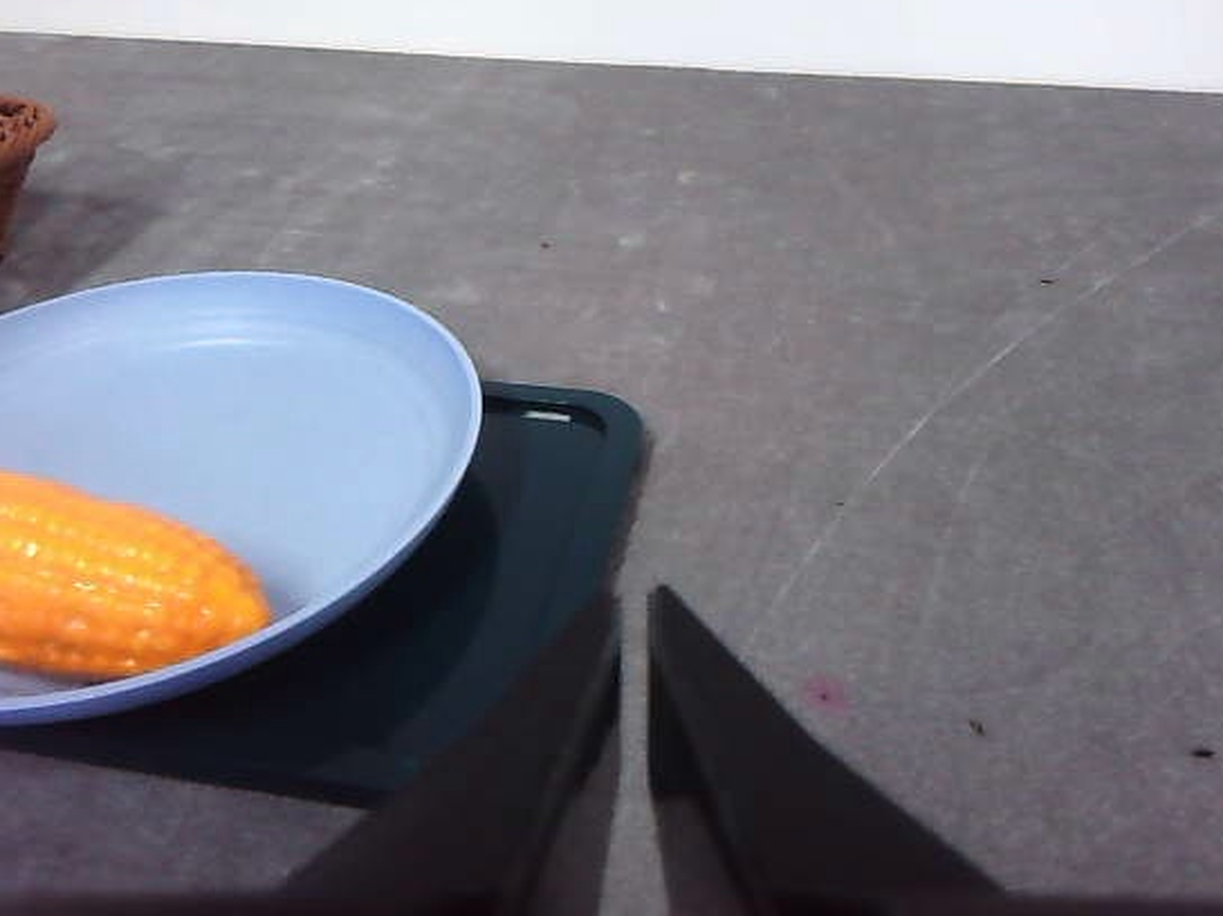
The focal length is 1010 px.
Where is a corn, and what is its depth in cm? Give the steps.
Location: (34, 573)
Endpoints: (46, 669), (90, 497)
Size in pixels = √((90 - 46)² + (669 - 497)²) = 178 px
True size ≈ 4.0 cm
Distance from the camera = focal length · true size / size in pixels = 1010 · 4.0 / 178 = 22.7 cm
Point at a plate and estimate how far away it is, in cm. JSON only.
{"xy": [288, 411], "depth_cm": 34.6}
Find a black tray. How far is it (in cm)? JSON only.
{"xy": [337, 719], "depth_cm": 24.4}
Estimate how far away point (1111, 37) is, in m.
0.632
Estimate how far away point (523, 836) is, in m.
0.071
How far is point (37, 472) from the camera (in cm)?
32.1
